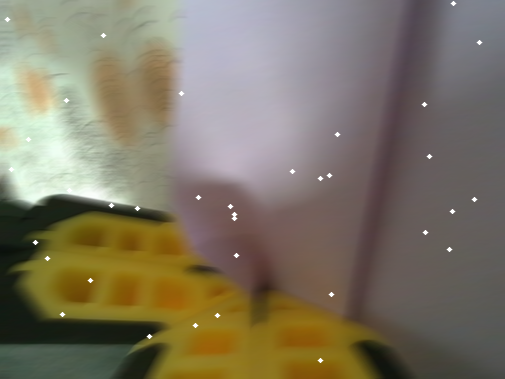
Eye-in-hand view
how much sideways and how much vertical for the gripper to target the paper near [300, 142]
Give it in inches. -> 0.3 right / 2.2 up
